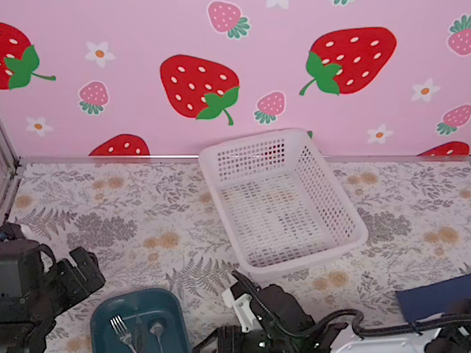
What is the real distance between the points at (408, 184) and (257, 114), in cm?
40.2
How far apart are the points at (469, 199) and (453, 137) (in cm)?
16.5
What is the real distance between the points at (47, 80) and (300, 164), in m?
0.604
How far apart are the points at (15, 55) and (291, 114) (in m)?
0.626
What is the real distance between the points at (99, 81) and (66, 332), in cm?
54.7
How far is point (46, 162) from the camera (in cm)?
124.0
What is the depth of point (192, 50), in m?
1.059
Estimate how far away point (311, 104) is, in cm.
116.1
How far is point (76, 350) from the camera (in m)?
0.929
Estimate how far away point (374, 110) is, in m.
1.176
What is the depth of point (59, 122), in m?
1.200
